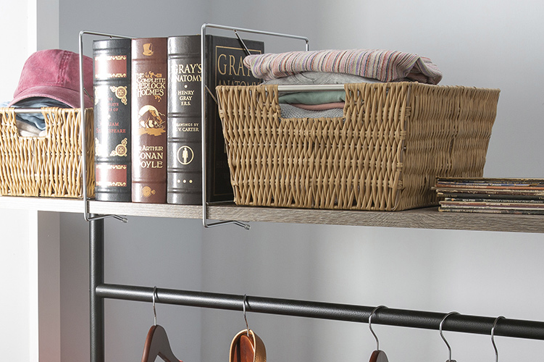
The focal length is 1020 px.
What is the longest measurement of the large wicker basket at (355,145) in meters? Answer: 0.35 meters
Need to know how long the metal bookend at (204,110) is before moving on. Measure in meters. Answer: 0.29 meters
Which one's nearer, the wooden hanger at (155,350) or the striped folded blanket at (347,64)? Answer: the striped folded blanket
